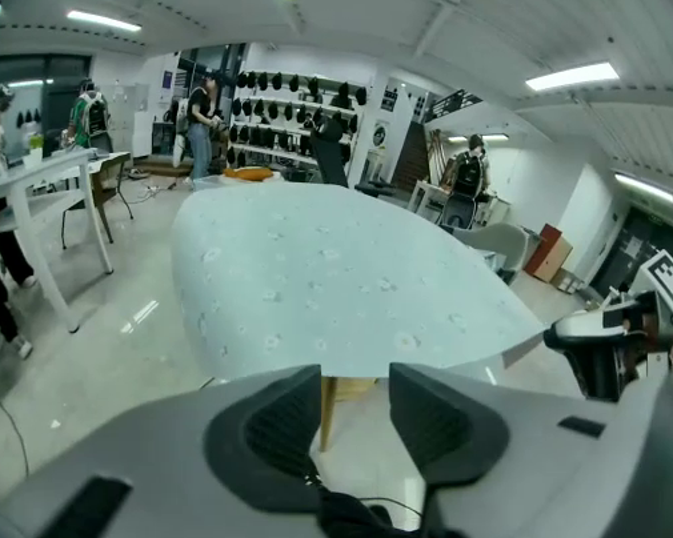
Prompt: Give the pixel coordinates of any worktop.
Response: column 340, row 282

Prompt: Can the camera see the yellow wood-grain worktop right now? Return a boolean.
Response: False

